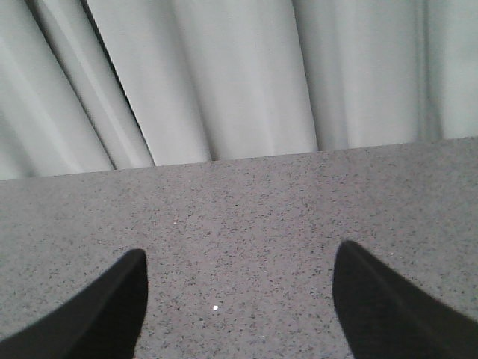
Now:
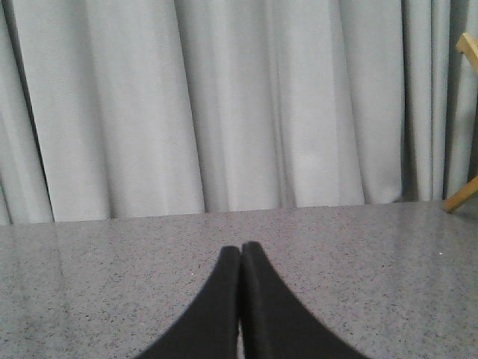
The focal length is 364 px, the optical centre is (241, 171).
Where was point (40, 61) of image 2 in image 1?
out of view
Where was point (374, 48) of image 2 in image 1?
out of view
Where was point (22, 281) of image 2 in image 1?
hidden
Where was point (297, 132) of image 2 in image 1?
[456, 34]
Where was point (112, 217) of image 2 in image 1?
[213, 158]
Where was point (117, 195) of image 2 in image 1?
[215, 134]
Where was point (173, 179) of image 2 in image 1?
[277, 114]
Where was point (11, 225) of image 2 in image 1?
[113, 170]
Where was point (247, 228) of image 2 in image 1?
[378, 179]
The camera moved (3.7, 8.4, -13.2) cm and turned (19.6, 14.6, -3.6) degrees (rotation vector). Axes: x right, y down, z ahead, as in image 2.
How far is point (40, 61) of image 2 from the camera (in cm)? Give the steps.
Match in image 1: out of view, so can't triangulate
Depth ~ 57.9 cm
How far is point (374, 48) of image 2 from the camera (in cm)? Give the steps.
Match in image 1: out of view, so can't triangulate
Depth ~ 62.9 cm
